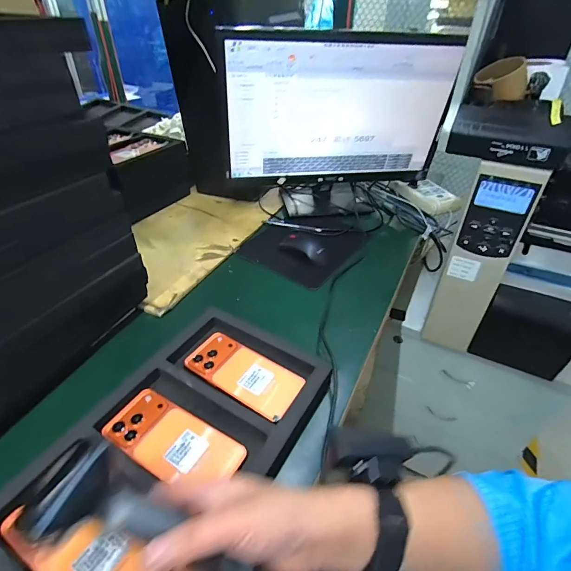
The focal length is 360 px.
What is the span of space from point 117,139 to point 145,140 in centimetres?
9.7

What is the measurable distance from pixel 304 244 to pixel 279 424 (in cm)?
40.4

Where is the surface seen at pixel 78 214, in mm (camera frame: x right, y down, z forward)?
(-258, -89, 446)

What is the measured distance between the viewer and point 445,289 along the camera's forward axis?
26.63 inches

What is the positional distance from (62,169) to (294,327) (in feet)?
1.257

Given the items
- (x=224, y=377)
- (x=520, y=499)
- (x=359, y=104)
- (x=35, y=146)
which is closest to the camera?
(x=520, y=499)

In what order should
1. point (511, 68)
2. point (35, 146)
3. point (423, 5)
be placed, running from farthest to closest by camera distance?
point (423, 5) > point (511, 68) > point (35, 146)

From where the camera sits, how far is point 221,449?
0.412 meters

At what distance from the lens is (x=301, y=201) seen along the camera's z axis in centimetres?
94.1

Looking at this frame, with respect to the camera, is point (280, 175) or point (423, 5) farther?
point (423, 5)

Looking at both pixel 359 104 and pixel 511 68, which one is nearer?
pixel 511 68

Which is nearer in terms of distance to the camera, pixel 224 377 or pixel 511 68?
pixel 224 377

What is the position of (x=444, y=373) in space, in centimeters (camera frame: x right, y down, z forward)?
(37.5, 20.8, 84.4)

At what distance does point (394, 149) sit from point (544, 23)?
1.324ft

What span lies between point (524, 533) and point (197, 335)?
16.89 inches

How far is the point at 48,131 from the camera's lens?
15.14 inches

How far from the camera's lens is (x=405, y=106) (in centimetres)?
79.8

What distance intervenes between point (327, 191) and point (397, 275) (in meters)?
0.352

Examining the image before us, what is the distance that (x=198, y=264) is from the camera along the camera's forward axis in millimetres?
700

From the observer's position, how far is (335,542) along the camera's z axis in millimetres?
247

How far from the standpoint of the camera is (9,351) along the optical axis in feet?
1.392

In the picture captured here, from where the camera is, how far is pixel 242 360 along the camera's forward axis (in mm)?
513

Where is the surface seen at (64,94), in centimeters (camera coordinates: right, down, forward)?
(-23.8, -20.6, 38.6)
